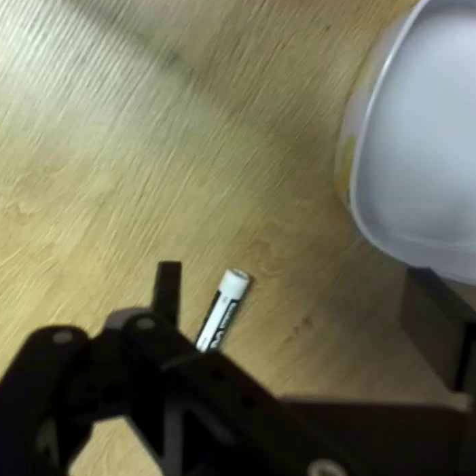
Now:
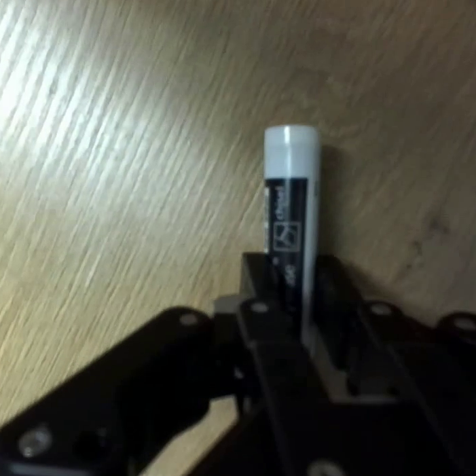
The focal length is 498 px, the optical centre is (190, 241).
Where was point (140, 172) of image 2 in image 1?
hidden
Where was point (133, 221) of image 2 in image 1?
hidden
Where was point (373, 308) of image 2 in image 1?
on the gripper
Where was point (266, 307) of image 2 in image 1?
on the gripper
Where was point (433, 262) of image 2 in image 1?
[302, 337]
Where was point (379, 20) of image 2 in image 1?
[300, 225]
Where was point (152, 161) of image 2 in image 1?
hidden
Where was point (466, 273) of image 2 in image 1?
[316, 344]
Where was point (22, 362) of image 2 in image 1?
hidden
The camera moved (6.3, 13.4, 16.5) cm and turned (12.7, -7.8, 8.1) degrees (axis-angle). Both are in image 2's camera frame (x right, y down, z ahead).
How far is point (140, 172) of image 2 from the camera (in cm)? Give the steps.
Same point in image 1: hidden, so can't triangulate
Depth by eye: about 19.8 cm
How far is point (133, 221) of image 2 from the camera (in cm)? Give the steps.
Same point in image 1: hidden, so can't triangulate
Depth by eye: about 20.0 cm
